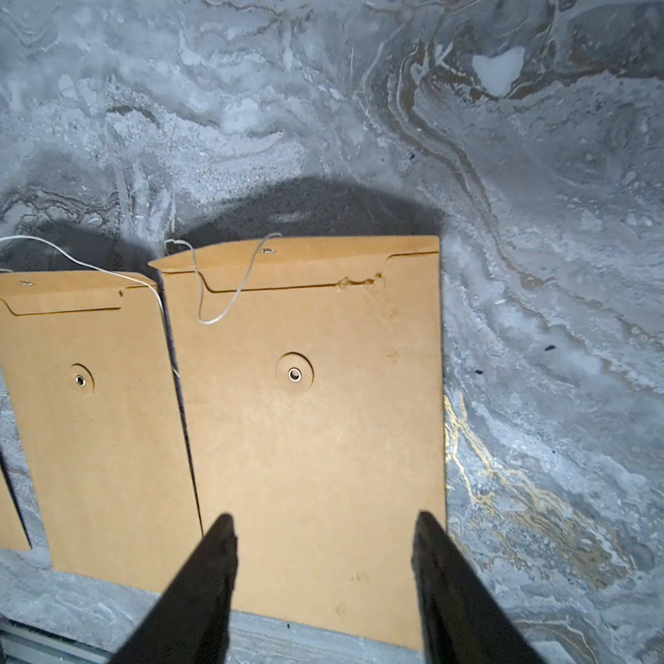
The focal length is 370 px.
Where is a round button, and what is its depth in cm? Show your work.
Position in the image: (293, 365)
Endpoints: (289, 353), (300, 392)
Size in the image = sqrt((300 - 289)^2 + (392 - 353)^2) = 41 px
Actual size ≈ 2.4 cm
Distance = focal length * actual size / size in the image = 370 * 2.4 / 41 = 21.7 cm
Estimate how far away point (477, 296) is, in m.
0.191
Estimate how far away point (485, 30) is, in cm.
16.7
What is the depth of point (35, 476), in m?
0.325
